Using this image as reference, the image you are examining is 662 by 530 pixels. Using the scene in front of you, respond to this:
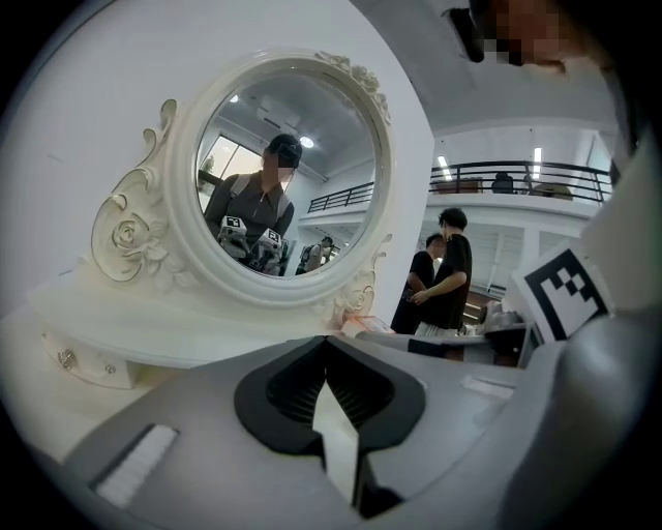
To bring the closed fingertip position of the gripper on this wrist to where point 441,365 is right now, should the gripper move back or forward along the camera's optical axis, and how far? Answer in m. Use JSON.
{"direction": "back", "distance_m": 0.056}

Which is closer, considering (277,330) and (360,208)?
(277,330)

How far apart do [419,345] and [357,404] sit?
52mm

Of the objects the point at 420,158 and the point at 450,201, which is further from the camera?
the point at 450,201

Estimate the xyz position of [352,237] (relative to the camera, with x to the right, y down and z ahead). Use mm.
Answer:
(71, -72, 413)

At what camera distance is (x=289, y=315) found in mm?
326

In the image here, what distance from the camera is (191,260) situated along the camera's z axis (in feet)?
0.65

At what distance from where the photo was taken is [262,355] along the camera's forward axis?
0.07 metres

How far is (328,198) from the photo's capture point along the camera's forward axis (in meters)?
0.36

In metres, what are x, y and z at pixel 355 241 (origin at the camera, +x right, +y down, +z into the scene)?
(0.081, -0.062, 0.421)

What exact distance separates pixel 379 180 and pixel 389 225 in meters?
0.14

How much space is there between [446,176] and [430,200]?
30.98 inches

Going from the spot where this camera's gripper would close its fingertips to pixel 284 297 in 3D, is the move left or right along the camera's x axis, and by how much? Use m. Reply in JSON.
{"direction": "left", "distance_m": 0.088}

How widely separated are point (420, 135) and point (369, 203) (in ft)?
1.96

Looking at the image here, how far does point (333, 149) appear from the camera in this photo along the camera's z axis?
1.122 ft

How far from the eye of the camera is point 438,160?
3279 millimetres

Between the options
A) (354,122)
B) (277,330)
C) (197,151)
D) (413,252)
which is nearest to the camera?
(197,151)

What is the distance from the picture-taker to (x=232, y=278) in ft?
0.77

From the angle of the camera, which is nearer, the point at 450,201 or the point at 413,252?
the point at 413,252

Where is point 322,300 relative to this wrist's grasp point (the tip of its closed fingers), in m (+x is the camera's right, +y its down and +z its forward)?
(-0.017, 0.034, 0.257)

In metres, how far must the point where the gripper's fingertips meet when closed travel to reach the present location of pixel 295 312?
0.24

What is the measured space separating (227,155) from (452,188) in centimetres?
331.8

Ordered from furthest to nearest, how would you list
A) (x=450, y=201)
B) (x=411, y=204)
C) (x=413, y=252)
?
1. (x=450, y=201)
2. (x=413, y=252)
3. (x=411, y=204)

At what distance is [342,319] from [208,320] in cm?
31.4

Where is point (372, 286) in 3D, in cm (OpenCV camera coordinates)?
(14.2, 6.6, 45.6)

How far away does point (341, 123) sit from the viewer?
336mm

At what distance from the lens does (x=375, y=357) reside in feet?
0.23
